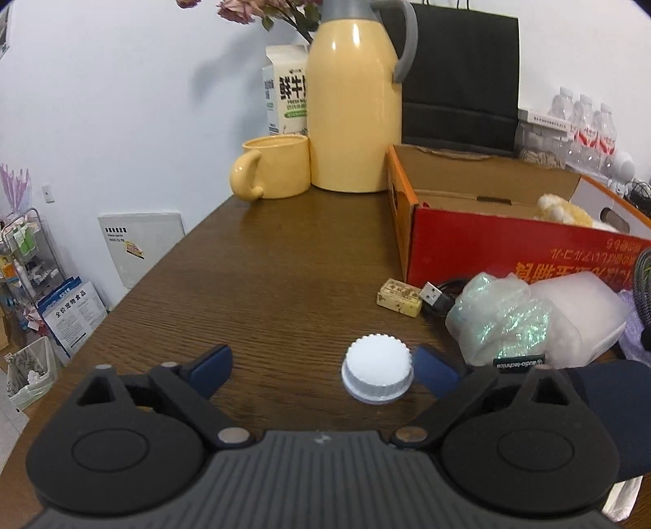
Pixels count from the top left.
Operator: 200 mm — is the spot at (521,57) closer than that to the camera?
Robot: no
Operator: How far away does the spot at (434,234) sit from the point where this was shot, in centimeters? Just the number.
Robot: 19.5
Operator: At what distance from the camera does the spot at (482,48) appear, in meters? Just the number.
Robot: 0.361
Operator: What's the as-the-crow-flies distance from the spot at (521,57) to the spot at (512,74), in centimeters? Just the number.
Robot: 15.7
